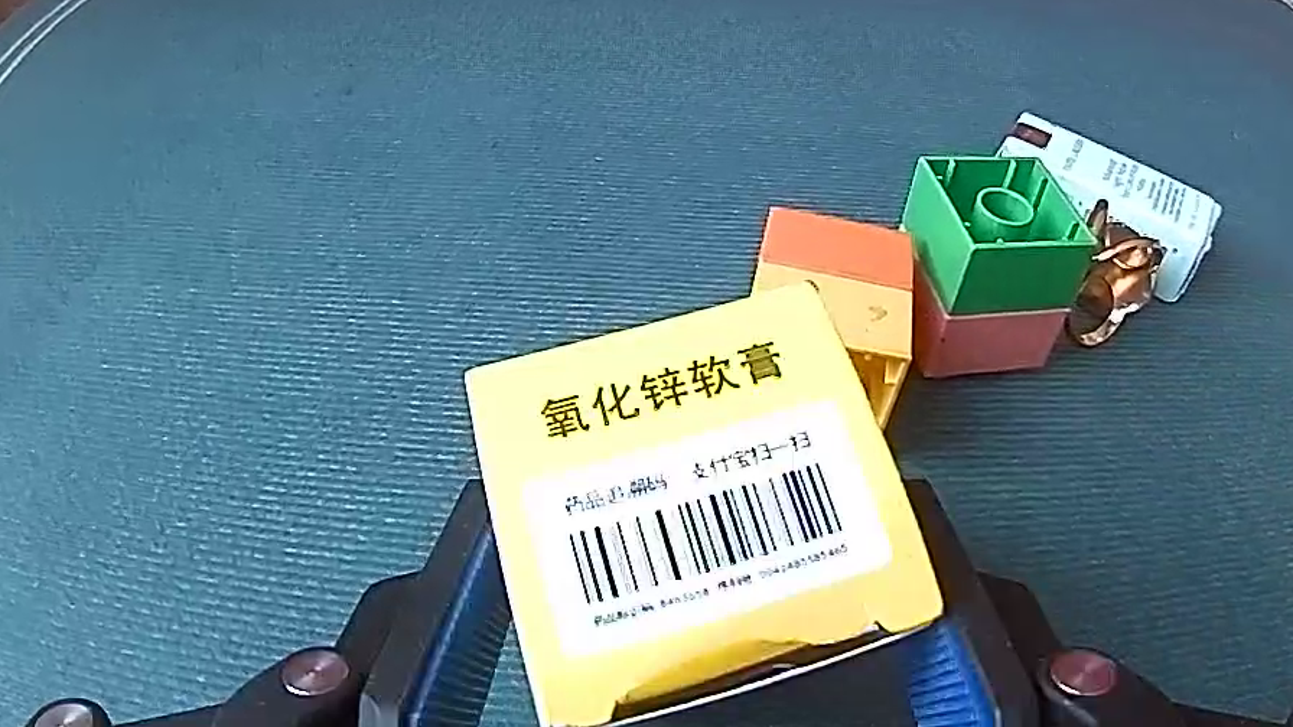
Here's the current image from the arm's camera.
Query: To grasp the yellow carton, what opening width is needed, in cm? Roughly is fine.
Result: 4 centimetres
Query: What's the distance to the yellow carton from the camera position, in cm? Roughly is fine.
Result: 9 centimetres
